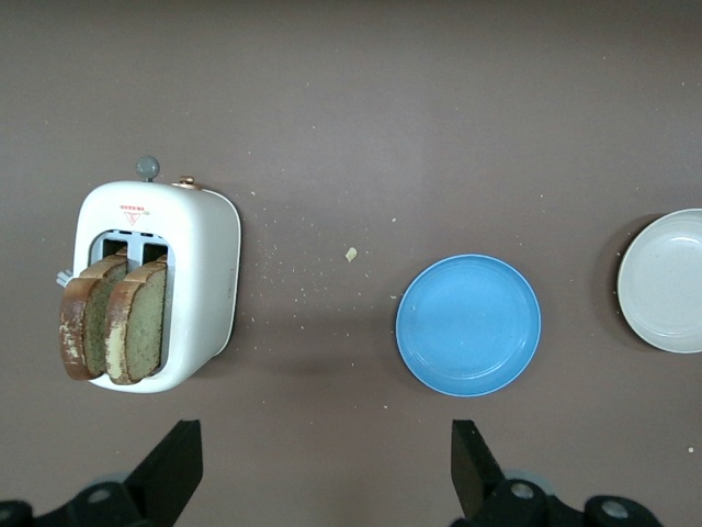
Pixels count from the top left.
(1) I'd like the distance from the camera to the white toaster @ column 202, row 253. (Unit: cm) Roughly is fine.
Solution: About 45 cm.
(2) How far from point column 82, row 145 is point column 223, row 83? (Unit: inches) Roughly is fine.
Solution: About 8 in.
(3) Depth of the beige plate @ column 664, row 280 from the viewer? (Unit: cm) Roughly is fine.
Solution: About 58 cm.
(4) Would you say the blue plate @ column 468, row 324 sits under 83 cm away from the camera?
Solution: Yep.
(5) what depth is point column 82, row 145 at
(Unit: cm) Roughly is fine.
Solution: About 58 cm.
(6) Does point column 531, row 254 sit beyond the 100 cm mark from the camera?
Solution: Nope.
